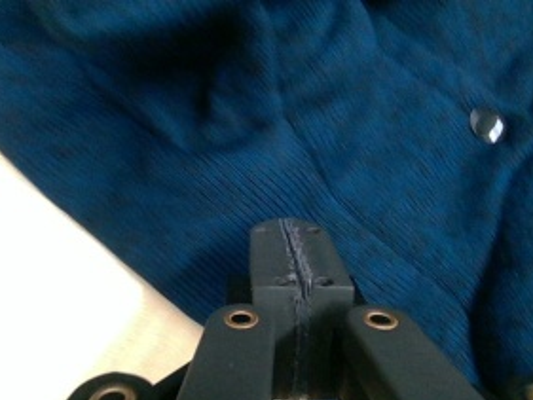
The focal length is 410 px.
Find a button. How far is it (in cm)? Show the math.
Location: (488, 124)
Endpoints: (473, 110), (500, 137)
Span in pixels = √((500 - 473)² + (137 - 110)²) = 38 px
Physical span ≈ 1.5 cm
Distance = focal length · physical span / span in pixels = 410 · 1.5 / 38 = 16.2 cm
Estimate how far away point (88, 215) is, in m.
0.111
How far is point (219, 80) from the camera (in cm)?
13.6
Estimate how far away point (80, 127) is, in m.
0.124
